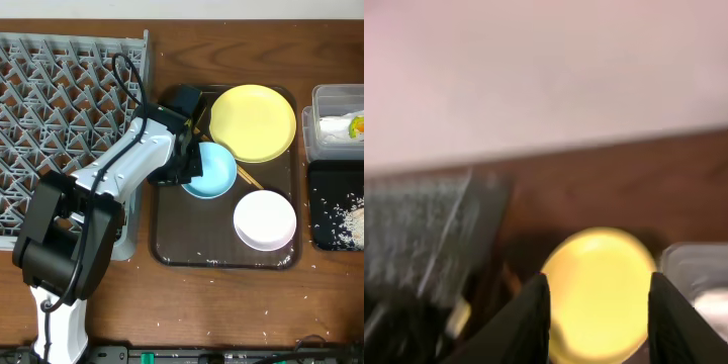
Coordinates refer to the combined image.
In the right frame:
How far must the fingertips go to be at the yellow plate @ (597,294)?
Approx. 39.8 cm.
